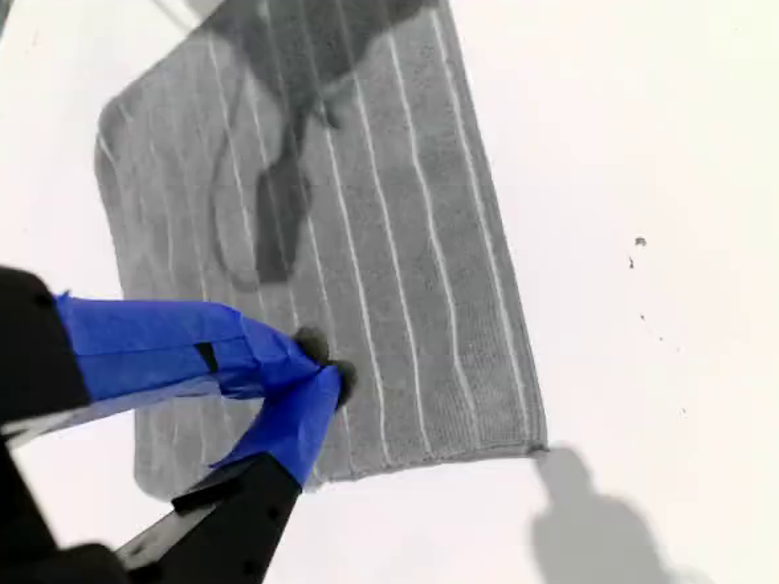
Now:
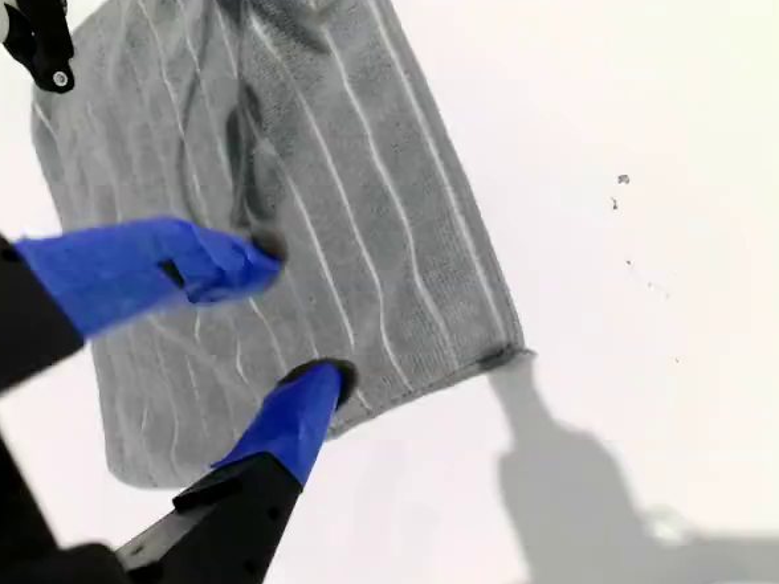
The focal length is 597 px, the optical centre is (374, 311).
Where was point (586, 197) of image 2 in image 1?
[604, 257]
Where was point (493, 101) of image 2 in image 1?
[522, 162]
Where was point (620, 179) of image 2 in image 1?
[637, 241]
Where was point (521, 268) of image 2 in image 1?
[540, 317]
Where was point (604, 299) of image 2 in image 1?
[616, 352]
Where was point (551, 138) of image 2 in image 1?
[574, 200]
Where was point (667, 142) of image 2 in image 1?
[681, 213]
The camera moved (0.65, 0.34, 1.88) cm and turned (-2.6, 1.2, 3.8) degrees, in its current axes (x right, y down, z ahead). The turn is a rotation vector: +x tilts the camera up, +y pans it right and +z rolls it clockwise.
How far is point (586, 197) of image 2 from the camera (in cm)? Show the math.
Same point in image 1: (604, 257)
Lens distortion: small
With the camera's turn undone = (604, 257) rotated by (2.6, -1.2, -3.8) degrees = (586, 215)
Parallax in y = 215 - 197 = 18 px
Pixels from centre = 215 - 311 = -96 px
Depth = (focal length * move down - pixels from centre * move ahead) / parallax = (597 * 0.34 - (-96) * 1.88) / 18 = (202.98 - (-180.48)) / 18 = 383.46 / 18 = 21.3 cm
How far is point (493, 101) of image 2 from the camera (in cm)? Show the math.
Same point in image 1: (522, 162)
Lens distortion: small
With the camera's turn undone = (522, 162) rotated by (2.6, -1.2, -3.8) degrees = (499, 124)
Parallax in y = 124 - 101 = 23 px
Pixels from centre = 124 - 311 = -187 px
Depth = (focal length * move down - pixels from centre * move ahead) / parallax = (597 * 0.34 - (-187) * 1.88) / 23 = (202.98 - (-351.56)) / 23 = 554.54 / 23 = 24.1 cm
